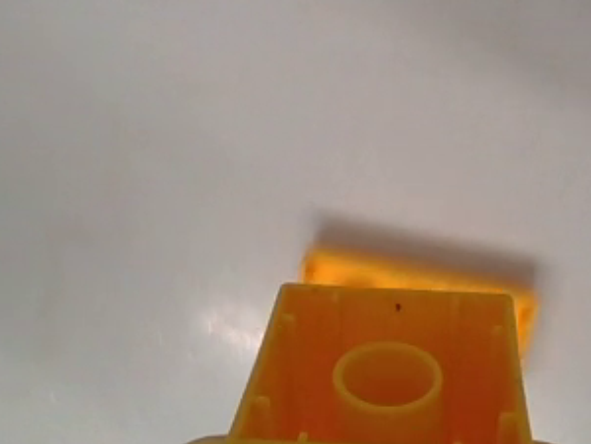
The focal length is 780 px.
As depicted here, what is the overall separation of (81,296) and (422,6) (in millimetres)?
132

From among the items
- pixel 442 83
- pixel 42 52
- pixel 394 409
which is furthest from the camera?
pixel 42 52

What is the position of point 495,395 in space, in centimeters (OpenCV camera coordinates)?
(2.5, 2.2, 9.6)

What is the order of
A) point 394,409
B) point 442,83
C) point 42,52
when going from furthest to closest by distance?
point 42,52
point 442,83
point 394,409

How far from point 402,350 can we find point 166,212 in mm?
143

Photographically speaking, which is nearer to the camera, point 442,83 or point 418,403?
point 418,403

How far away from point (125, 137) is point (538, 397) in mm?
139

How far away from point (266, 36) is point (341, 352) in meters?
0.126

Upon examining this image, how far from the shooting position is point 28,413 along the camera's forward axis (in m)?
0.256

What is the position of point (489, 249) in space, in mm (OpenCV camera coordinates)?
(53, 8, 208)

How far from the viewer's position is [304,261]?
221mm

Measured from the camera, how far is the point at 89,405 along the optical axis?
0.819 ft

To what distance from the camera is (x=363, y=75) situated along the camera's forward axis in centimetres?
20.4

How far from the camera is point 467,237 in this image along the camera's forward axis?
0.684ft

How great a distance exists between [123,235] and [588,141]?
13.4 centimetres

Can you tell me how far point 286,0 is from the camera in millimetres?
204

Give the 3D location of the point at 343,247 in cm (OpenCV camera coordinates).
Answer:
(1.4, 0.7, 21.8)

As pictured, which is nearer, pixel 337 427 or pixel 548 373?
pixel 337 427

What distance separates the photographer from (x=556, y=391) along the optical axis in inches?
8.40

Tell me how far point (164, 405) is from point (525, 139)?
13.4 centimetres

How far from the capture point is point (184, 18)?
212mm

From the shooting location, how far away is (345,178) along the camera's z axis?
212mm
